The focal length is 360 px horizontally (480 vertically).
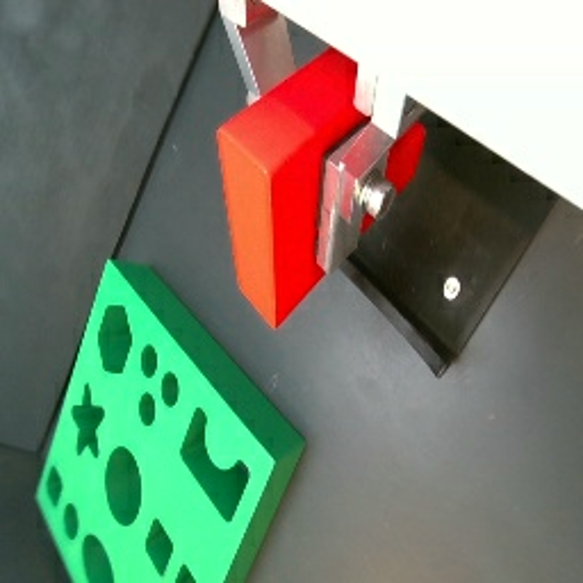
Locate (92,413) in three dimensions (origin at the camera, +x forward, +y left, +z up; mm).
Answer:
(381, 207, -97)

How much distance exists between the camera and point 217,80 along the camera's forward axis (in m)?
0.36

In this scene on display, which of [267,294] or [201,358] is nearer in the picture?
[267,294]

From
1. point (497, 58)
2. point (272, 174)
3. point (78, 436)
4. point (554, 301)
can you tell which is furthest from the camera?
point (78, 436)

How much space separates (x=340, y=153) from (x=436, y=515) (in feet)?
0.69

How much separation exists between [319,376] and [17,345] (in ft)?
1.24

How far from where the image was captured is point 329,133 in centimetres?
11.3

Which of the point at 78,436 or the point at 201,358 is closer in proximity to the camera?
the point at 201,358

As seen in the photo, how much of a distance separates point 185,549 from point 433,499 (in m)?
0.19

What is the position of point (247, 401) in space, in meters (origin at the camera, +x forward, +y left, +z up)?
(0.286, 0.030, -0.065)

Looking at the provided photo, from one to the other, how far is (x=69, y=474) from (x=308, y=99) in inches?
15.28

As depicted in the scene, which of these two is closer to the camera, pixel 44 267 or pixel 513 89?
pixel 513 89

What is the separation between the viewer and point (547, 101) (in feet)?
0.19

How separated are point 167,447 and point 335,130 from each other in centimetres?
25.4

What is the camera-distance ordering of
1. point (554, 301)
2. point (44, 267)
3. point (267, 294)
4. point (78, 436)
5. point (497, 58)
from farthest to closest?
point (44, 267)
point (78, 436)
point (554, 301)
point (267, 294)
point (497, 58)

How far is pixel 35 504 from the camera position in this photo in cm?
44.4

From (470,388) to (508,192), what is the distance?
0.10m

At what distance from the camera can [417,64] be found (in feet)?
0.24

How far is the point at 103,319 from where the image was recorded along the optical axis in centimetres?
35.2

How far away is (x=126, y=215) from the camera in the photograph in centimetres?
40.2

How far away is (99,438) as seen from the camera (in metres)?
0.34

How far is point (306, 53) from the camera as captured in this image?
30.7 cm

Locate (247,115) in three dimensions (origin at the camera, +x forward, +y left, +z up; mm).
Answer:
(115, 12, 43)
